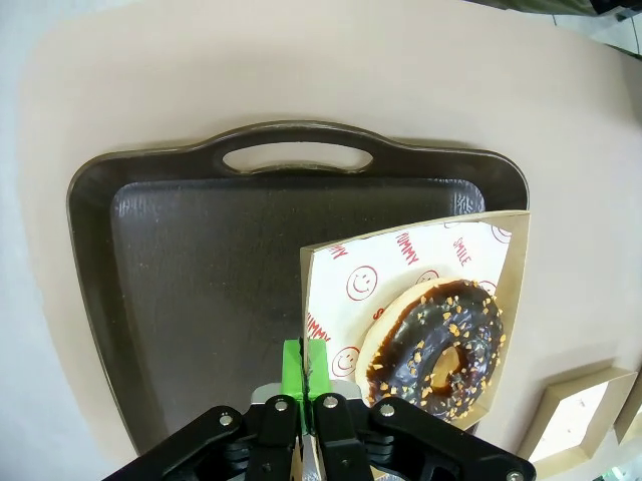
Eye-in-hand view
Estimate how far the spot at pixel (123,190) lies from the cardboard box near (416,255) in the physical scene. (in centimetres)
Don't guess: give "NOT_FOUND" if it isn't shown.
18.0
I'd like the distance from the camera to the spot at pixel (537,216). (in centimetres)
23.8
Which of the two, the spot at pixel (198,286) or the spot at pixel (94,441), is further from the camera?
spot at pixel (94,441)
